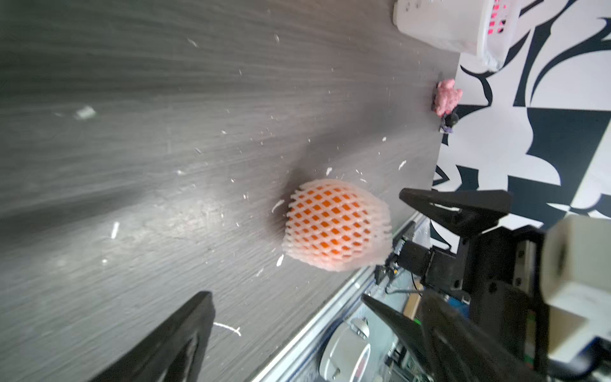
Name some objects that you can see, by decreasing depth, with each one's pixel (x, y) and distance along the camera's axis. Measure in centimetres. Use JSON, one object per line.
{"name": "pink toy", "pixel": [447, 98], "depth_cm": 44.5}
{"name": "white plastic basket", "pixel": [484, 30], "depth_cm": 18.6}
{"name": "orange in foam net", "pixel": [333, 225], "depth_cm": 17.5}

